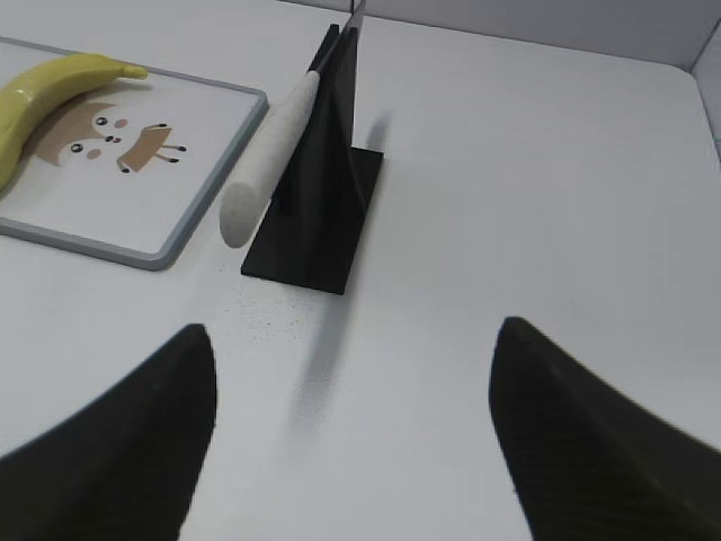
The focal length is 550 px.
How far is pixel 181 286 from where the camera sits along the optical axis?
402mm

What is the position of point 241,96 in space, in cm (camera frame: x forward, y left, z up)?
(53.6, 11.7, 14.8)

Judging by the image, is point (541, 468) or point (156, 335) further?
point (156, 335)

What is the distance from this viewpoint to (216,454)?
0.329 metres

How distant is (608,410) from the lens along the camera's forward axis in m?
0.082

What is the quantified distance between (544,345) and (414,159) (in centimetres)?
41.4

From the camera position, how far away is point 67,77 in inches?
19.46

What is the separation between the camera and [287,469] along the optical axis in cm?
32.6

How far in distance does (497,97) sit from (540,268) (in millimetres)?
222

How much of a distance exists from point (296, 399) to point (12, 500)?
297mm

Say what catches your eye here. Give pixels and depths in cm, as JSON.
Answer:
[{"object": "stand", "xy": [321, 215], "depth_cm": 41.7}, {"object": "knife handle", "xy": [272, 158], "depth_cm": 28.0}]

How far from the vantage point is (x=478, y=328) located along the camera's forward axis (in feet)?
1.294

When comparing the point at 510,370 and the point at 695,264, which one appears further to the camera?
the point at 695,264

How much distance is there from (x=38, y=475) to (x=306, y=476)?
27.6 centimetres

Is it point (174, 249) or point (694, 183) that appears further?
point (694, 183)

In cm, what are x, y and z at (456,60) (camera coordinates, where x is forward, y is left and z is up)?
(60.9, -10.3, 20.8)

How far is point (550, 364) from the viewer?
0.096 meters

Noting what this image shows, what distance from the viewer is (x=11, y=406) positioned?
0.339 m
